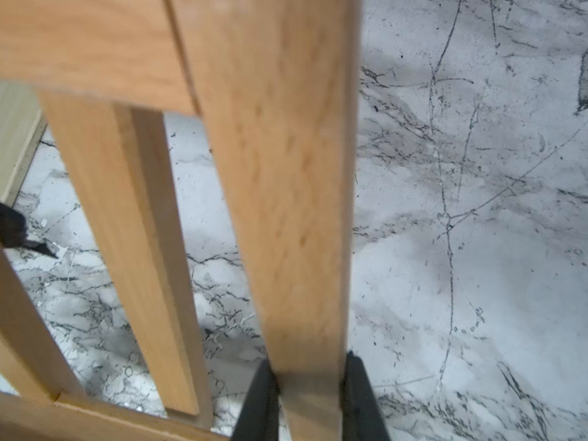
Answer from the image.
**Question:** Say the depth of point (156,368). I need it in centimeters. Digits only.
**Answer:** 14.7

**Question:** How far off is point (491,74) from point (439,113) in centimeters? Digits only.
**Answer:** 4.6

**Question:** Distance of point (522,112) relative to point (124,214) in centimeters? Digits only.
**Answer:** 24.7

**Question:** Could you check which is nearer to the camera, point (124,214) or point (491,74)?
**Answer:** point (124,214)

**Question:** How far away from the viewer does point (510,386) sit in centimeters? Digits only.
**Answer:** 19.6

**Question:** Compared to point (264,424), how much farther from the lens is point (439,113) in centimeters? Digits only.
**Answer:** 15.2

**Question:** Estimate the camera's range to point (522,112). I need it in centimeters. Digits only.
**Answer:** 21.6

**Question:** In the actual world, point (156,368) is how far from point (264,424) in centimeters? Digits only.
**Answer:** 9.3

